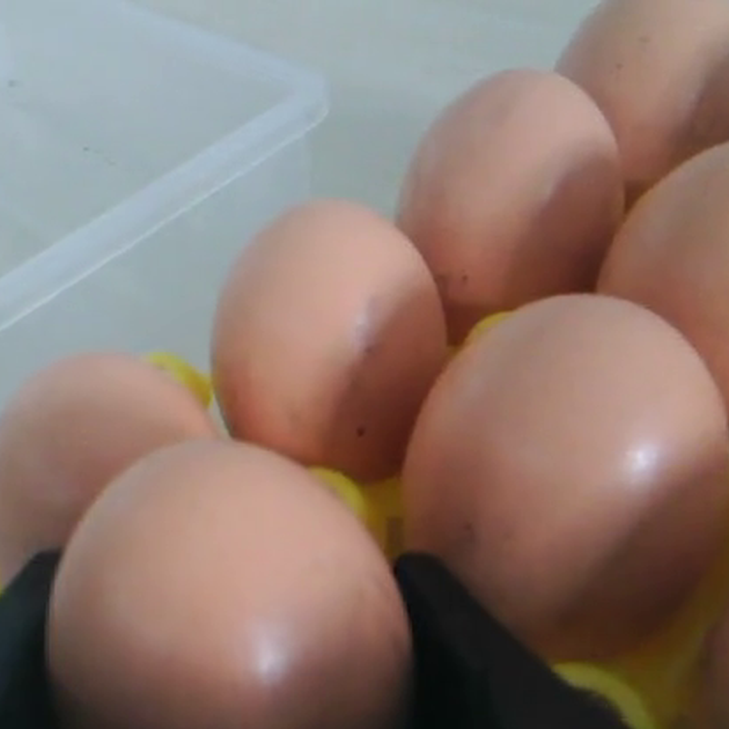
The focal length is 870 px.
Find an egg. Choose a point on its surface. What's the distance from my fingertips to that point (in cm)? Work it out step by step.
Where the fingertips would meet: pixel (233, 618), depth ≈ 12.0 cm
Egg: pixel (228, 650), depth ≈ 8.6 cm
Forward = object depth - fingertip depth = 8.6 - 12.0 = -3.4 cm
Right of the fingertips ≈ 0.0 cm
Down from the fingertips ≈ -0.6 cm
Total distance = √(forward² + right² + down²) = √((-3.4)² + 0.0² + (-0.6)²) = 3.5 cm
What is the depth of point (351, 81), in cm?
32.3
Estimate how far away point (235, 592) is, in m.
0.09
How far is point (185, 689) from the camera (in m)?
0.09
